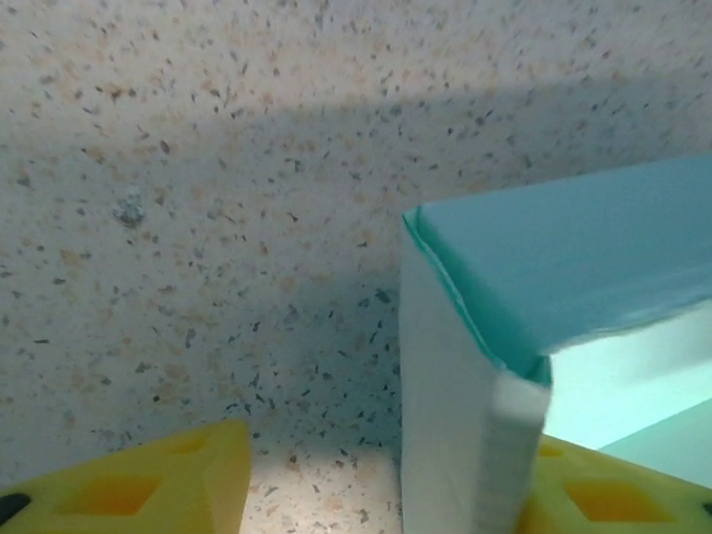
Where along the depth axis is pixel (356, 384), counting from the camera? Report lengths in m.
Approximately 0.139 m
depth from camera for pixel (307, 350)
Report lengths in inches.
Approximately 5.4 in
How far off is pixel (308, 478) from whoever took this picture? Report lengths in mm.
Approximately 133 mm
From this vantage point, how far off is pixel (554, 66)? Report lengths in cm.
Approximately 17.3 cm
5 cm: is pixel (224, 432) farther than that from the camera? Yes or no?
Yes
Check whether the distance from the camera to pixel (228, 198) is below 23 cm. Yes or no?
Yes
